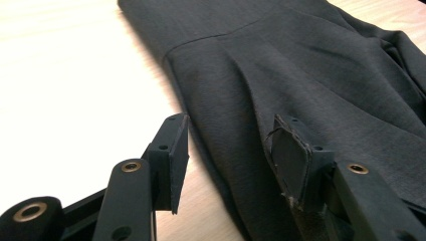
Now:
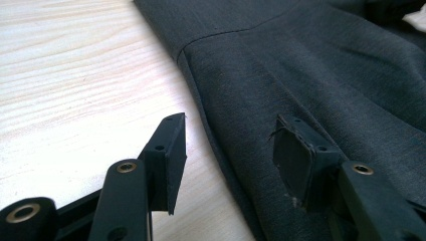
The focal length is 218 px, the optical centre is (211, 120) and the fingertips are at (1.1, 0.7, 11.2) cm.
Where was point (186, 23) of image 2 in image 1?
[168, 31]
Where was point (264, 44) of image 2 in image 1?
[240, 48]
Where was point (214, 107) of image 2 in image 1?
[195, 107]
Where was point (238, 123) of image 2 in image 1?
[214, 119]
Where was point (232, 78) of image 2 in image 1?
[209, 80]
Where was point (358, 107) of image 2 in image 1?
[324, 100]
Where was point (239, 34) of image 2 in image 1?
[217, 39]
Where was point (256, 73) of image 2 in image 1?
[231, 74]
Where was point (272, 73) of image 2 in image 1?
[247, 74]
